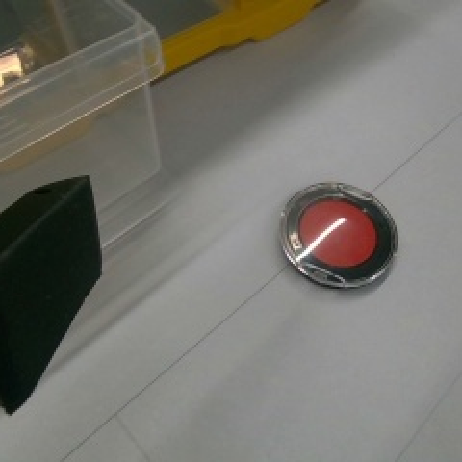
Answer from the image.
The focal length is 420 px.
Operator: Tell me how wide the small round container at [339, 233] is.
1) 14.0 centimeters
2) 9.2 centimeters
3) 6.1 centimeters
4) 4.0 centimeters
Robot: 3
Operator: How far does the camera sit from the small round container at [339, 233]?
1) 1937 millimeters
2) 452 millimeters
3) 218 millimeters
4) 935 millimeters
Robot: 3
